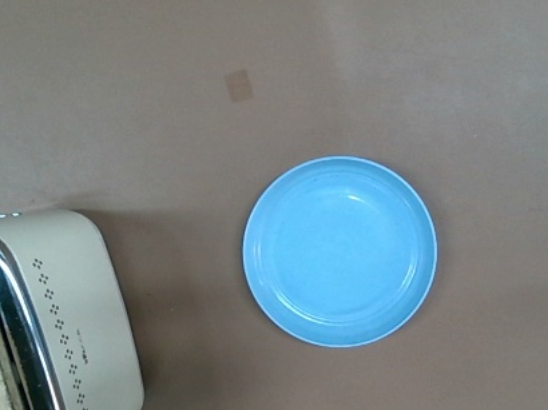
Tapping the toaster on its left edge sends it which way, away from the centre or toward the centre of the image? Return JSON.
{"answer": "toward the centre"}
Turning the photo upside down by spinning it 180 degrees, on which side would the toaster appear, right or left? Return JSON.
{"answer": "right"}
